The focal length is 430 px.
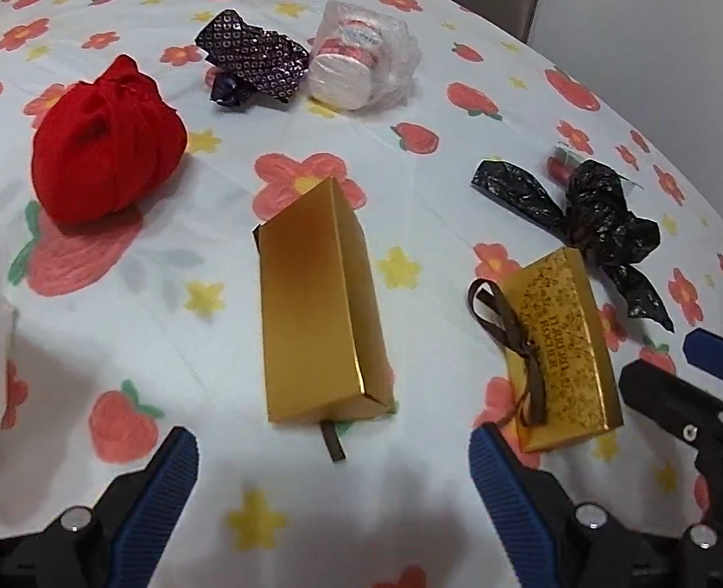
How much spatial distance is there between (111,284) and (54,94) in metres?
0.200

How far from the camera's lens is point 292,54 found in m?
0.279

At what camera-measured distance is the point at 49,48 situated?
0.277m

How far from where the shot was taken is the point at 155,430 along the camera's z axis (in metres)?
0.169

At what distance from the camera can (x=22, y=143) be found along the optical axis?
0.724 feet

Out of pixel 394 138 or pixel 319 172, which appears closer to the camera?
pixel 319 172

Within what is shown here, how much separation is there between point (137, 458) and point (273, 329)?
0.281ft

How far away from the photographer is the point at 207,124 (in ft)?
0.856

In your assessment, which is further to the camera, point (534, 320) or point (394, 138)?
point (394, 138)

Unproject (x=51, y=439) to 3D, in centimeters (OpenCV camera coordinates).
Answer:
(-14.2, 6.5, 15.1)

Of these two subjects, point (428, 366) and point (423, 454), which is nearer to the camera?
point (423, 454)

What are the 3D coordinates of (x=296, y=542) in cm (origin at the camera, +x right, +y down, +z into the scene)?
(-2.7, 10.7, 16.1)

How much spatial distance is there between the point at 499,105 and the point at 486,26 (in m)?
0.200

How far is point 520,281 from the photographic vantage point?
230mm

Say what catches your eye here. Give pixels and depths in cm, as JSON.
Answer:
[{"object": "purple wrapper", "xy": [253, 56], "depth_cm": 26.0}, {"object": "plain gold box", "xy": [319, 300], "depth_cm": 16.9}]

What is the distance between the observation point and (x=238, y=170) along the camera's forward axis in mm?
248

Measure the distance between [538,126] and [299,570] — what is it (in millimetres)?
398

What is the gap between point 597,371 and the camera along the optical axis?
0.182 m
